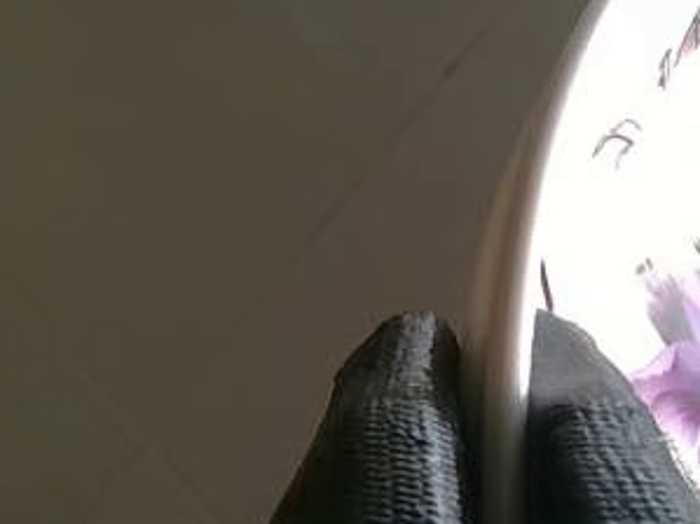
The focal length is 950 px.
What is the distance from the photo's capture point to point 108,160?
14.69 inches

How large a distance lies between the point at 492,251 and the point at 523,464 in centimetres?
1.9

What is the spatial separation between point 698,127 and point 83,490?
0.314 metres

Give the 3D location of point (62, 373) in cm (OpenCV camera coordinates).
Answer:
(-11.7, 4.5, 38.7)

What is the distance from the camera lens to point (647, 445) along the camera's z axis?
0.069 metres

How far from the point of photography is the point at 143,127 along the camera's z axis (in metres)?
0.366

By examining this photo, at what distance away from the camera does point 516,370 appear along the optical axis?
0.076 m

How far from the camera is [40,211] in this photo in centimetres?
38.7

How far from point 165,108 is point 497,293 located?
300 millimetres

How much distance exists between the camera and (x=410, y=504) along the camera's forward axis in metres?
0.064

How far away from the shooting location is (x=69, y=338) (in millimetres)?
385

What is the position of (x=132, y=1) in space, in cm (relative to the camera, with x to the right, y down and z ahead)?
(-8.2, -9.9, 36.3)

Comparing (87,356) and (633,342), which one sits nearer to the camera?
(633,342)

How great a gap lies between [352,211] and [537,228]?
10.04 inches

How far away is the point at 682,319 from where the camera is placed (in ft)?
0.430

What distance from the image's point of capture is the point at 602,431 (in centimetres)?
7.0

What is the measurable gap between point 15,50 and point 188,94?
81mm

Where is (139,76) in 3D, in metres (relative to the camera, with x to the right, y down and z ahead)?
(-0.080, -0.071, 0.365)

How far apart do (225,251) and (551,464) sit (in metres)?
0.295

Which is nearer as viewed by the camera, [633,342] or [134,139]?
[633,342]

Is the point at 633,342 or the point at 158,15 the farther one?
the point at 158,15
